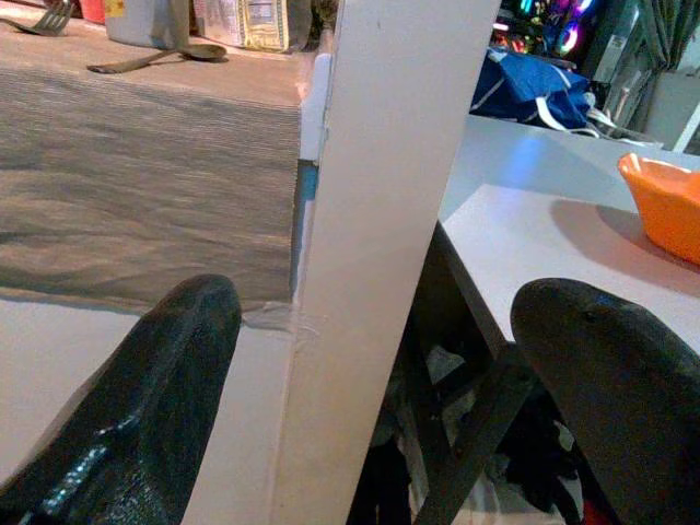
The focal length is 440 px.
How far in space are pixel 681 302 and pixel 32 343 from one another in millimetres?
534

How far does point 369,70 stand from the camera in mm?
282

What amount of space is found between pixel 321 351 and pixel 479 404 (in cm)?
14.3

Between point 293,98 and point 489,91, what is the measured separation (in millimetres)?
773

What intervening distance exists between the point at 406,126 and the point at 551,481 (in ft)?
2.101

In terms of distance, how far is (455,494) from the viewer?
391 mm

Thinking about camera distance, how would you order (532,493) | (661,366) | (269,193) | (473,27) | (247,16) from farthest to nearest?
(532,493) > (247,16) > (269,193) > (473,27) > (661,366)

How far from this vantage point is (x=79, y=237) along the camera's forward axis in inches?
13.10

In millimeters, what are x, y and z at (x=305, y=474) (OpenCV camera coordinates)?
(-50, 242, 498)

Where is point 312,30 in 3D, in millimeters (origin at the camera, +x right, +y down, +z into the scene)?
(-59, -362, 695)

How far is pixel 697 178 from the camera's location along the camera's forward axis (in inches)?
18.65

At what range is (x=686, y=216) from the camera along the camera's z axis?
37.0 centimetres

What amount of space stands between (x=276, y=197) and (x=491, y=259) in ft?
0.535

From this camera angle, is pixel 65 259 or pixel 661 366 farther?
pixel 65 259

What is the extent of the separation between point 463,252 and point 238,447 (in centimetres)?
32.8

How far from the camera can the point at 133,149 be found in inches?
11.68

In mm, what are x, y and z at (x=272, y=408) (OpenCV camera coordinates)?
(-78, 151, 448)

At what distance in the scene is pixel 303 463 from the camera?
487mm

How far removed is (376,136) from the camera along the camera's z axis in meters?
0.303

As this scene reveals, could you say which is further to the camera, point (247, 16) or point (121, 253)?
point (247, 16)

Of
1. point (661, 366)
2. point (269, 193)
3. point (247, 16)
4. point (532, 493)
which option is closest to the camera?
point (661, 366)

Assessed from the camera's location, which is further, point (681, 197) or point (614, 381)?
point (681, 197)

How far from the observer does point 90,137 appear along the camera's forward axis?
0.292 metres
